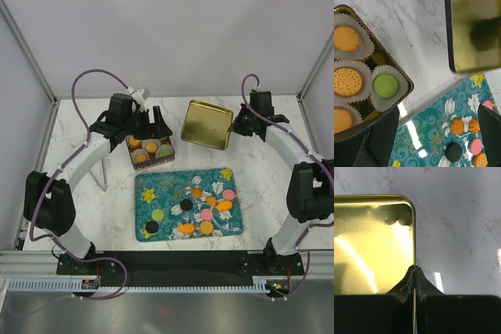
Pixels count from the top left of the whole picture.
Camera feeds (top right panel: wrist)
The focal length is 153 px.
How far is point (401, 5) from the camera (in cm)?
32.2
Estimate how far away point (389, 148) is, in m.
0.122
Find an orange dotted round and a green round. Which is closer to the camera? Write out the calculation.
Orange dotted round: pixel (345, 82), depth: about 25.2 cm
Green round: pixel (385, 85), depth: about 28.9 cm
Depths: 25.2 < 28.9
Closer: orange dotted round
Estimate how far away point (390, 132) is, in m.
0.123
